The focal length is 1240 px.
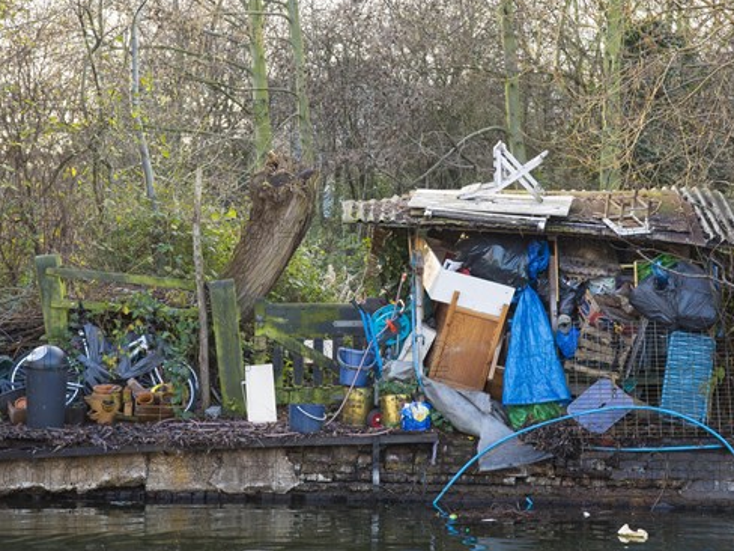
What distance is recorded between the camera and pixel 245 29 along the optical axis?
2627 cm

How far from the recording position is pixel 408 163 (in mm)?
28901

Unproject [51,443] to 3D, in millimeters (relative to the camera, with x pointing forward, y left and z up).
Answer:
(13421, 3409, -1815)

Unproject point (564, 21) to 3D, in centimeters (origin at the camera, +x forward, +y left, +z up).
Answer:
(2162, -347, 444)

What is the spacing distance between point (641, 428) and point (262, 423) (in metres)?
4.23

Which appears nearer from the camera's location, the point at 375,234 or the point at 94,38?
the point at 375,234

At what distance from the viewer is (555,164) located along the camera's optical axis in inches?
1071

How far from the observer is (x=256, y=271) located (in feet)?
49.4

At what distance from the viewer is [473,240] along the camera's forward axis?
13999 millimetres

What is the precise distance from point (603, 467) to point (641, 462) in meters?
0.40

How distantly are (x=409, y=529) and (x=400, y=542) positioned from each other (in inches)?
30.1

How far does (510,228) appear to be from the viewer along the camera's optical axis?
13.5 meters

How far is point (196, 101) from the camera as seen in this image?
2779cm

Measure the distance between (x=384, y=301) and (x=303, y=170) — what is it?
6.09 feet

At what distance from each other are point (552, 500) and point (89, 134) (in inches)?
354

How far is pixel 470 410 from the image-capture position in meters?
13.5

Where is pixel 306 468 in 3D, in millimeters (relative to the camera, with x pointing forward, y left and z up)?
(13639, 673, -2134)

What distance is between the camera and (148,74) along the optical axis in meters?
22.6

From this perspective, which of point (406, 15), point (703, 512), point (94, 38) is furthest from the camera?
point (406, 15)

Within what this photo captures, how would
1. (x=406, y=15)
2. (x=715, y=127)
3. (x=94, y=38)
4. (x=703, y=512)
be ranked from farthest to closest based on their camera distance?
(x=406, y=15) > (x=94, y=38) > (x=715, y=127) > (x=703, y=512)

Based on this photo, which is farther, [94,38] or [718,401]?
[94,38]

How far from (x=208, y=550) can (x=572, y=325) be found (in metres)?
5.05
